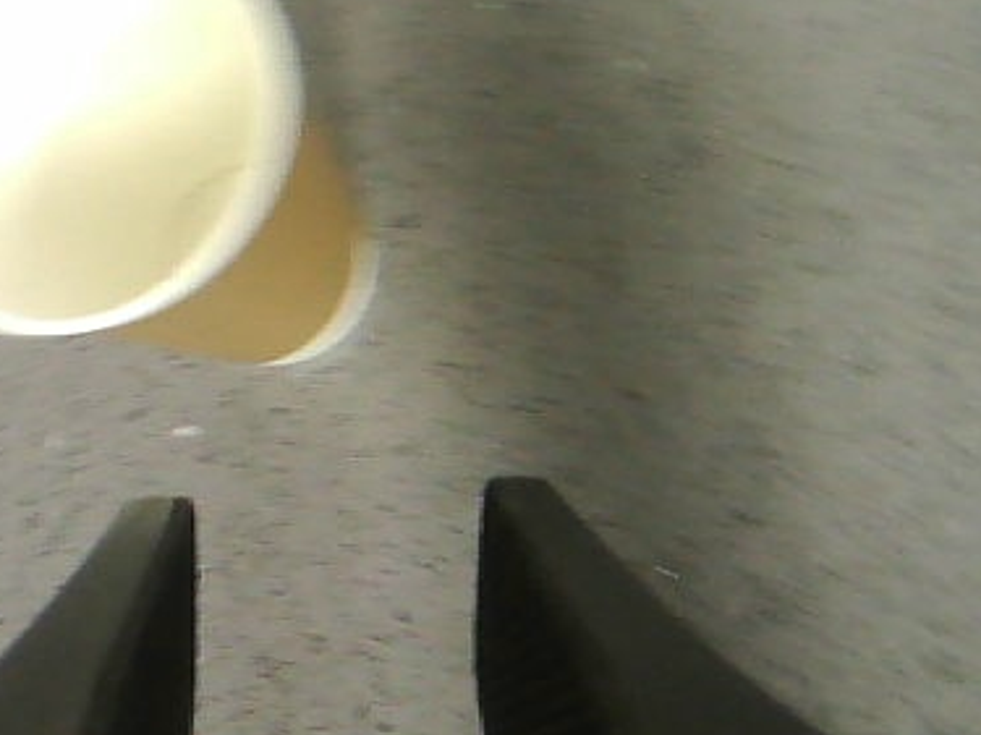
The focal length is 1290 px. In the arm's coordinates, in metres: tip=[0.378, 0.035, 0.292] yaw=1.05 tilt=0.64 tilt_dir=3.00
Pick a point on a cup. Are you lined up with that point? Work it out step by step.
Cup: pixel (82, 147)
Where the gripper would land if it went straight down: (538, 547)
Gap right in the image ~ -0.083 m
Gap up in the image ~ 0.081 m
Image right, in the arm's axes = (cos(yaw), sin(yaw)) = (cos(1.05), sin(1.05)) = (0.498, 0.867)
Image up, in the arm's axes = (-sin(yaw), cos(yaw)) = (-0.867, 0.498)
Move = gap right * image right + gap up * image up = -0.083 * (0.498, 0.867) + 0.081 * (-0.867, 0.498) = (-0.112, -0.032) m
Target = tip + move = (0.378, 0.035) + (-0.112, -0.032) = (0.266, 0.003) m
Distance to move = sqrt((-0.112)**2 + (-0.032)**2) = 0.116 m
Lined up (within 0.02 m)? 0.116 >= 0.02, so no
